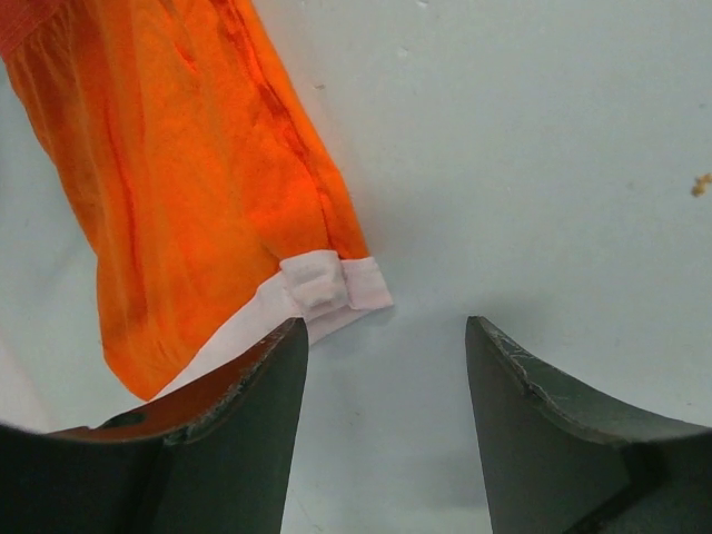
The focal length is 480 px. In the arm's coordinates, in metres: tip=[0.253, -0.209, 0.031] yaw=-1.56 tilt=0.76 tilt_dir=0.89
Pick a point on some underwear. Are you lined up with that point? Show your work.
Underwear: at (205, 189)
Where the gripper would land, going straight down: (414, 308)
Offset right in the image ≈ -0.083 m
Offset up in the image ≈ 0.032 m
Image right, in the arm's axes = (cos(yaw), sin(yaw)) = (cos(-1.56), sin(-1.56)) = (0.011, -1.000)
Image up, in the arm's axes = (-sin(yaw), cos(yaw)) = (1.000, 0.011)
Move = offset right × image right + offset up × image up = -0.083 × (0.011, -1.000) + 0.032 × (1.000, 0.011) = (0.031, 0.083) m
Goal = tip + move = (0.253, -0.209) + (0.031, 0.083) = (0.284, -0.126) m
Length of the move = √(0.031² + 0.083²) = 0.089 m
Lined up (within 0.02 m)? 0.089 ≥ 0.02, so no
